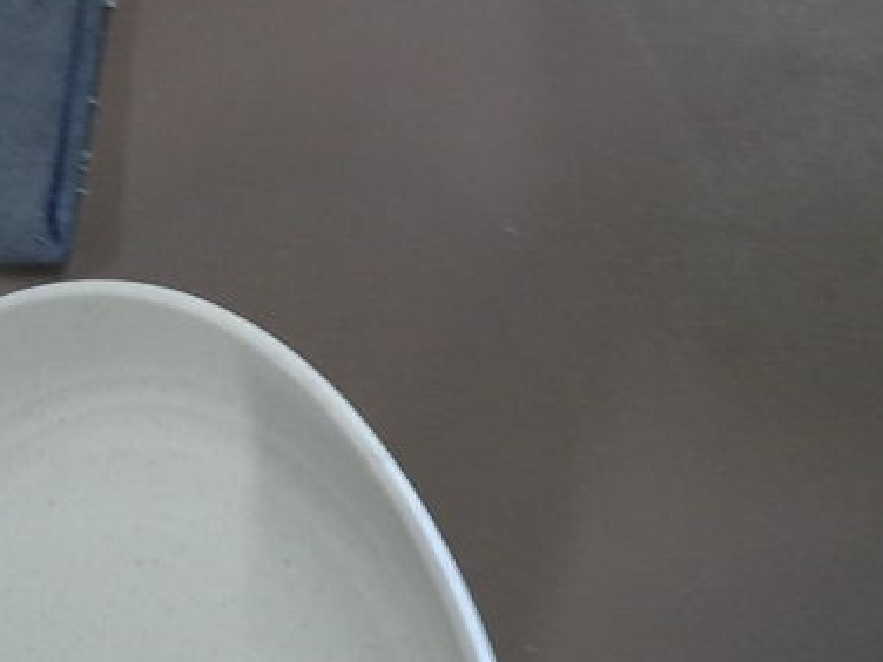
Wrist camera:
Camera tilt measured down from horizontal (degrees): 71
